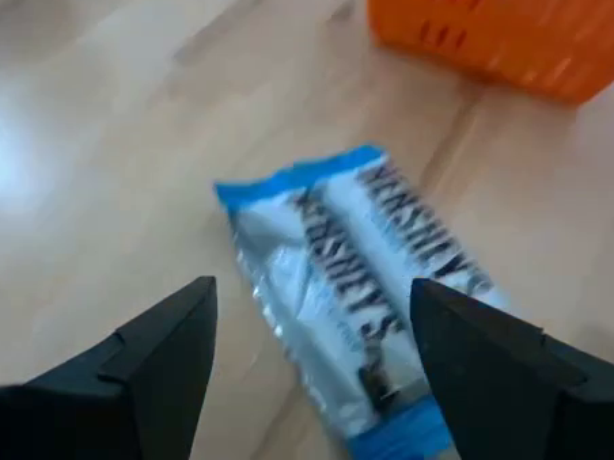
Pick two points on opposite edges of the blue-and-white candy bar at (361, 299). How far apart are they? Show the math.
Real span ≈ 6.1 cm
Edges: (283, 345), (460, 243)
Span in the image = √((460 − 283)² + (345 − 243)²) = 204 px
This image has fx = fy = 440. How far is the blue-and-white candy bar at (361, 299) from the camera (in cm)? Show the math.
Distance = focal length × real span ÷ span in the image = 440 × 6.1 ÷ 204 = 13.2 cm
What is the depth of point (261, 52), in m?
0.187
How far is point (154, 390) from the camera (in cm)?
6.5
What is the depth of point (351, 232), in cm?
13.1
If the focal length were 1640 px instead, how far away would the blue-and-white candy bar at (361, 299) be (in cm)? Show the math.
Distance = focal length × real span ÷ span in the image = 1640 × 6.1 ÷ 204 = 49.0 cm
